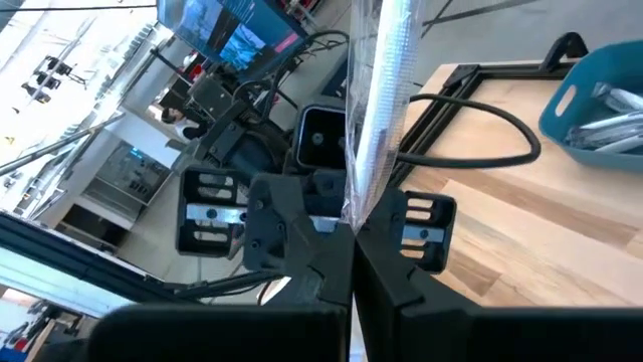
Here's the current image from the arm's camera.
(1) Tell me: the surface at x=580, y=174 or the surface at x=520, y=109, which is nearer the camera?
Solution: the surface at x=580, y=174
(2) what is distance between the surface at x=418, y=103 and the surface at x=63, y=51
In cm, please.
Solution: roughly 520.1 cm
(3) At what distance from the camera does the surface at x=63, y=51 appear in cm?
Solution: roughly 421.4 cm
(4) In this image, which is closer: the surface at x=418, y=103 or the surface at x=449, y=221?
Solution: the surface at x=449, y=221
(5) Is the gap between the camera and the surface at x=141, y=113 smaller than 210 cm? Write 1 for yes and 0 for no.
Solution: 0
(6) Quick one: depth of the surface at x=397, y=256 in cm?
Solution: roughly 8.0 cm
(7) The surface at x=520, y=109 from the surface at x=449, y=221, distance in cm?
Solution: roughly 44.2 cm
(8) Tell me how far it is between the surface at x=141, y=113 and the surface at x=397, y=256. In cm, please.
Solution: roughly 551.1 cm
